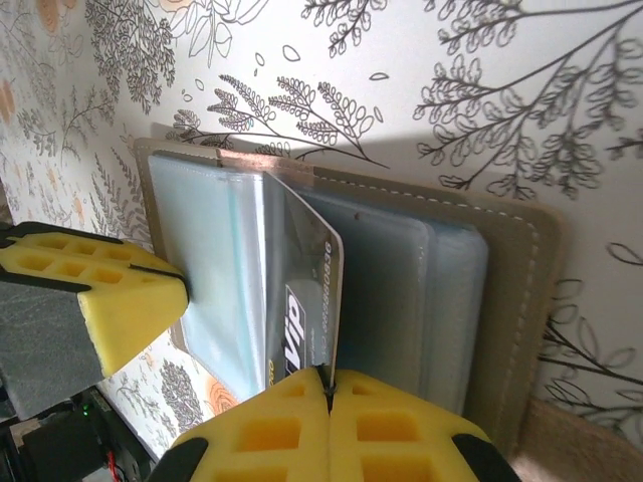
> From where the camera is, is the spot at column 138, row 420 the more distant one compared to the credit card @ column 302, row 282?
Yes.
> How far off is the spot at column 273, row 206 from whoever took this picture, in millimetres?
117 mm.
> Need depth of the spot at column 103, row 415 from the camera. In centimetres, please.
37.3 cm.
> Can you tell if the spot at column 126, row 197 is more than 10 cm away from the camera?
Yes.
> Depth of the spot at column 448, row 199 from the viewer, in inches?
3.2 in.
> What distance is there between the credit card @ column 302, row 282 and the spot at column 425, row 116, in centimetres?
5.2 cm.
